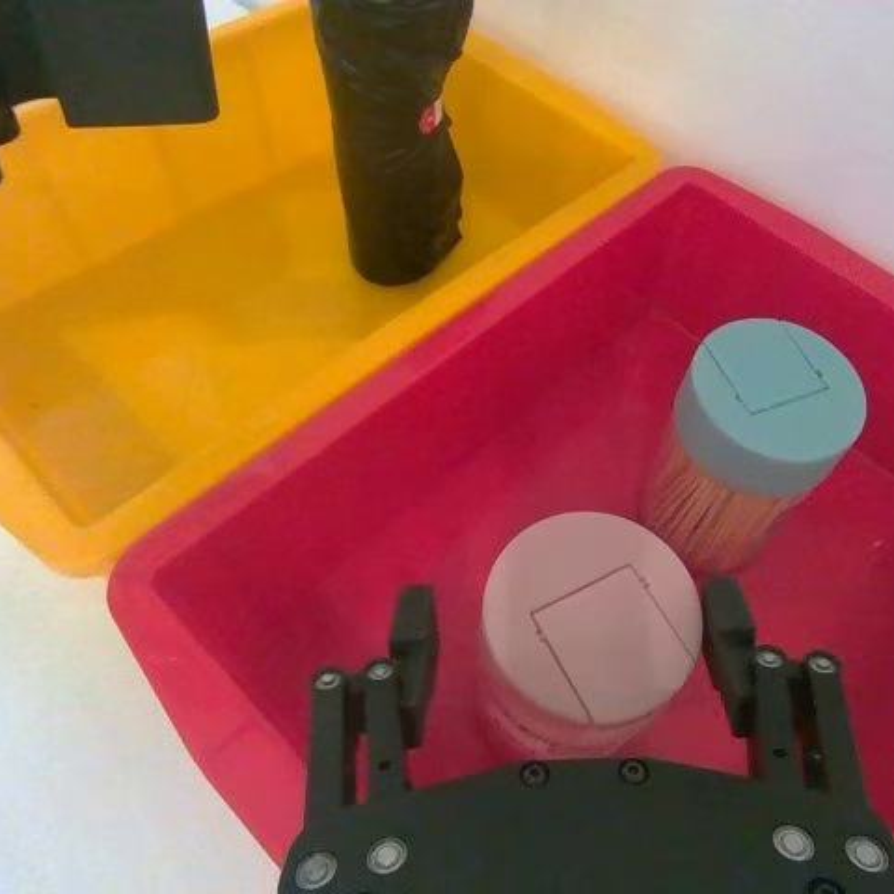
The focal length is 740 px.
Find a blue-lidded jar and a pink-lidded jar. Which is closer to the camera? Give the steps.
Blue-lidded jar: at (768, 421), depth ≈ 19.0 cm
Pink-lidded jar: at (591, 632), depth ≈ 15.4 cm
Depths: 15.4 < 19.0
Answer: pink-lidded jar
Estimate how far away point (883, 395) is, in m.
0.261
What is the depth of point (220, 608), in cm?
20.0
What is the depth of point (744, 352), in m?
0.200
